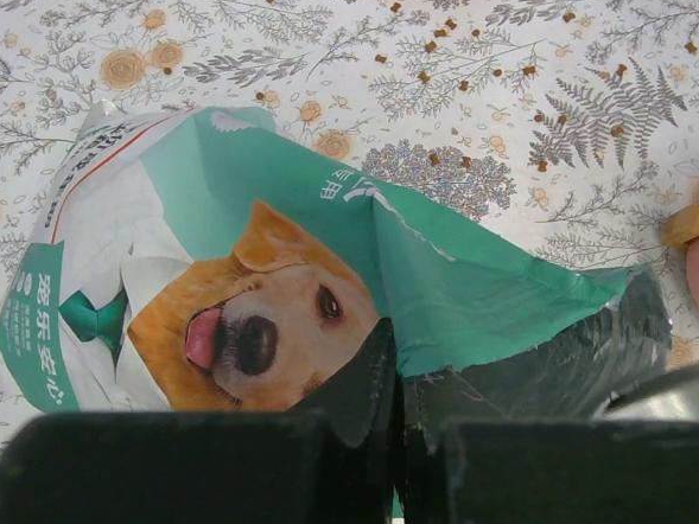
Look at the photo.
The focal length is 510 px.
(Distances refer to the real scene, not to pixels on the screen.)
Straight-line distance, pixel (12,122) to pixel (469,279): 47.9 cm.
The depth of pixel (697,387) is 15.5 cm.
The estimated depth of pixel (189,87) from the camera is 47.2 cm.
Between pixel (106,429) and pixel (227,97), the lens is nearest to pixel (106,429).
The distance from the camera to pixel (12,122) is 47.9 cm.
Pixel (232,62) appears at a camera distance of 47.3 cm.
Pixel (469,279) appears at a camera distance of 15.4 cm.
